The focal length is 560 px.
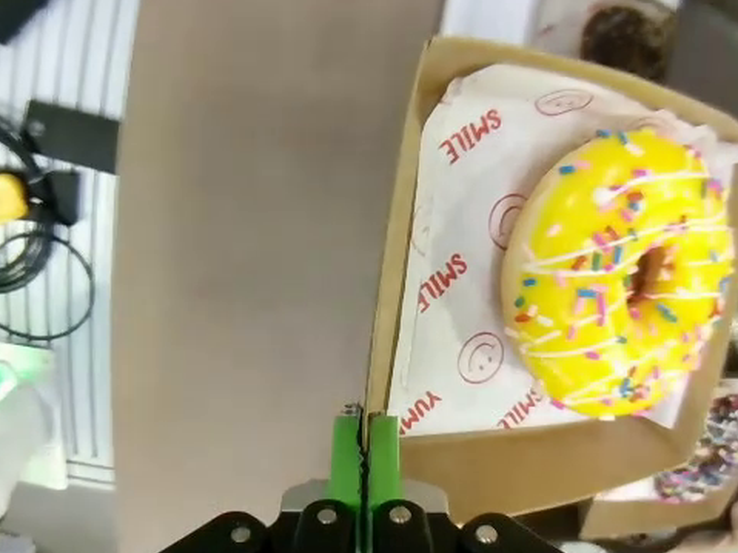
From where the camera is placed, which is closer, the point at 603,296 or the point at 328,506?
the point at 328,506

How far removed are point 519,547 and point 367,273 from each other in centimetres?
42.5

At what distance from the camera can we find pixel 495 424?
0.178m

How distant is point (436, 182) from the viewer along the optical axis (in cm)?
14.2

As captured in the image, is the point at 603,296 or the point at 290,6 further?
the point at 290,6

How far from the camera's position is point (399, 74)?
455 millimetres

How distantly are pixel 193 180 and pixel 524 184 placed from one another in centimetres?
37.1

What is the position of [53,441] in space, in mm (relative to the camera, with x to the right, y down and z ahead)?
(-449, 231, 678)

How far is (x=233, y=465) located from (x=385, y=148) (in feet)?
1.203

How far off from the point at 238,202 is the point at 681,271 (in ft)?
1.276

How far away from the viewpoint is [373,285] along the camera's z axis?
1.700 feet

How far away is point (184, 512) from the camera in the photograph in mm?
583

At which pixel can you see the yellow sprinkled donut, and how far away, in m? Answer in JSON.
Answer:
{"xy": [620, 270], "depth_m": 0.143}

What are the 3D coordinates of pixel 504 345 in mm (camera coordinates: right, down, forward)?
(42, 21, 168)

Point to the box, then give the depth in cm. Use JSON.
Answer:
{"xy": [455, 461], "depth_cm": 17.0}

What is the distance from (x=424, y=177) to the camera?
0.463 ft

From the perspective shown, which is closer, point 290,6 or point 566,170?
point 566,170

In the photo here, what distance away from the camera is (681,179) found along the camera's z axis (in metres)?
0.140

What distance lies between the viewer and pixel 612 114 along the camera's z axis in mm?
147
